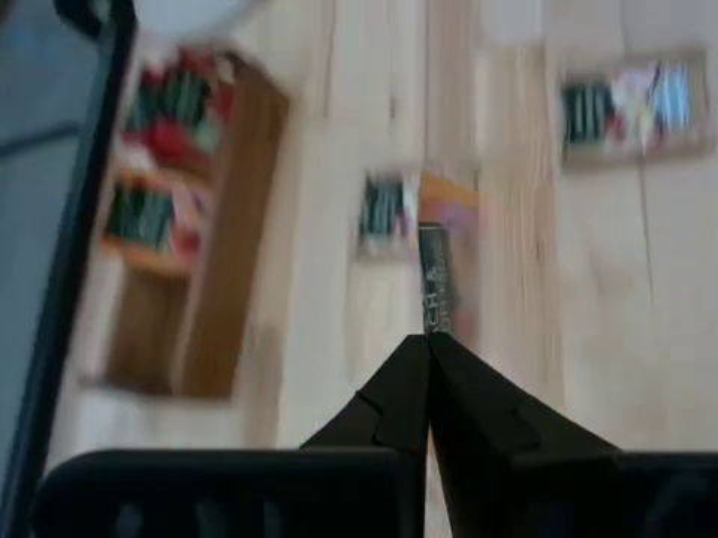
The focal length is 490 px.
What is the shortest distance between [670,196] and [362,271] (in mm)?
178

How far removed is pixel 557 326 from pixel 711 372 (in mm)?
71

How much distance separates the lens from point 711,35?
0.820ft

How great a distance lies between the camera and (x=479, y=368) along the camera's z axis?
84 millimetres

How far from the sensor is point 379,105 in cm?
34.2

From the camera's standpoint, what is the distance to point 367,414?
6.8 cm

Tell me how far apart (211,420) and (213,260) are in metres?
0.112

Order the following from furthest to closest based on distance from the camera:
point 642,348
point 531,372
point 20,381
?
point 20,381
point 531,372
point 642,348

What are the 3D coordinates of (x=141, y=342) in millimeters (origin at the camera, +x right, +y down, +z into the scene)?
(-155, 53, 353)

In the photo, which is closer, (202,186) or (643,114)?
(643,114)

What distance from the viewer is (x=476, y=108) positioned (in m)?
0.305

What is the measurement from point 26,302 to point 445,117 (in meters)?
2.102

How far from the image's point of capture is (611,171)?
0.842 feet

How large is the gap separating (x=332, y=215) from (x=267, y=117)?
94 millimetres

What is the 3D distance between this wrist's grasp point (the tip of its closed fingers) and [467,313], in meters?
0.171

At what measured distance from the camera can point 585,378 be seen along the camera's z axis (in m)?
0.236

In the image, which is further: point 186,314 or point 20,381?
point 20,381

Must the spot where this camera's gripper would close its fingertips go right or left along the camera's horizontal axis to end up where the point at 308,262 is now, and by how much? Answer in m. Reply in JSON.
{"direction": "left", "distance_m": 0.050}

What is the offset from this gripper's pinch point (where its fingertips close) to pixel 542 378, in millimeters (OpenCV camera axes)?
(79, 37, 137)

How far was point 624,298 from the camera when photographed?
0.237 metres

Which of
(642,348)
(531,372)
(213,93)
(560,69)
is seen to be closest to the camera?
(642,348)

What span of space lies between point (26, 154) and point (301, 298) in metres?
2.429

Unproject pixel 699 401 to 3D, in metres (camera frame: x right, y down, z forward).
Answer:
(0.156, 0.061, 0.212)

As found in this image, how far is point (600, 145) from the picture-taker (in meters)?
0.258

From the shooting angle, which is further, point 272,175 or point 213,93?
point 272,175

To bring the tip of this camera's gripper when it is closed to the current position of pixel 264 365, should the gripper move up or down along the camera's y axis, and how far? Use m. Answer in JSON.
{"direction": "down", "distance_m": 0.045}

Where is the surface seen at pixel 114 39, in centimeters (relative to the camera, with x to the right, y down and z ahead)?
(-24.5, -23.1, 49.9)
